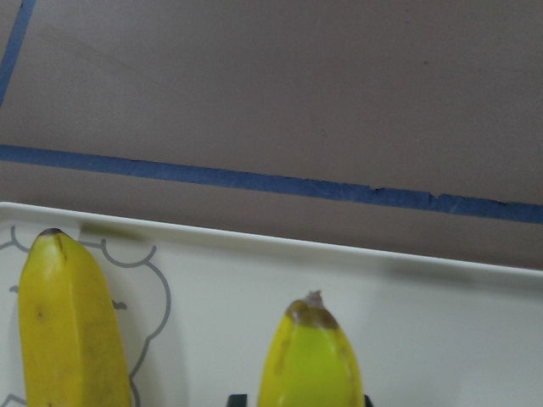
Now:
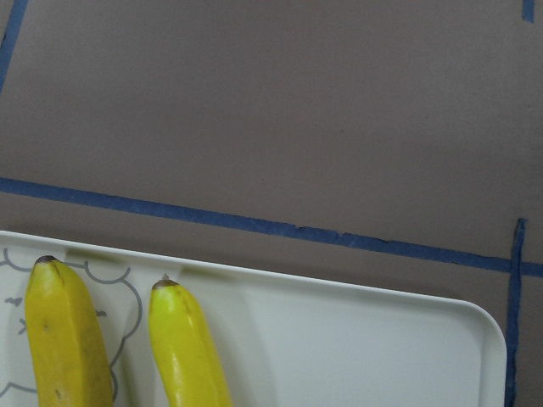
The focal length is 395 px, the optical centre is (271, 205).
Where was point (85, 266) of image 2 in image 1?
[102, 246]
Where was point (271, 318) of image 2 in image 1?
[343, 313]
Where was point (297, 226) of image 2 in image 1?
[373, 188]
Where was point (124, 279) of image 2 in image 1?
[148, 261]
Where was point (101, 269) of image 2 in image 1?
[121, 248]
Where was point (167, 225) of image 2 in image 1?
[202, 193]
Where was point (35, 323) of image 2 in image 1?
[27, 311]
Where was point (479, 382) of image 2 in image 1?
out of view
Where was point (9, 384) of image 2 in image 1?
[10, 396]
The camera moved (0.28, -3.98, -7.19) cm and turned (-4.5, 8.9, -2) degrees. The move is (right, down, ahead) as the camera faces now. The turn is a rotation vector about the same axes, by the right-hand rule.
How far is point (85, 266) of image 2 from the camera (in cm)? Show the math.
In image 1: (102, 246)
Lens distortion: small
Corrected for the turn = (102, 246) rotated by (4.5, -8.9, 2) degrees = (24, 209)
Disparity in x = 24 - 85 = -61 px
Pixels from centre = 24 - 271 = -247 px
Depth = (focal length * move right - pixels from centre * move ahead) / disparity = (395 * 0.28 - (-247) * (-7.19)) / (-61) = (110.6 - 1775.93) / (-61) = -1665.33 / (-61) = 27.3 cm
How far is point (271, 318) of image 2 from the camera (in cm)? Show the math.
In image 1: (343, 313)
Lens distortion: small
Corrected for the turn = (343, 313) rotated by (4.5, -8.9, 2) degrees = (277, 280)
Disparity in y = 280 - 318 = -38 px
Pixels from centre = 280 - 205 = 75 px
Depth = (focal length * move down - pixels from centre * move ahead) / disparity = (395 * (-3.98) - 75 * (-7.19)) / (-38) = (-1572.1 - (-539.25)) / (-38) = -1032.85 / (-38) = 27.2 cm
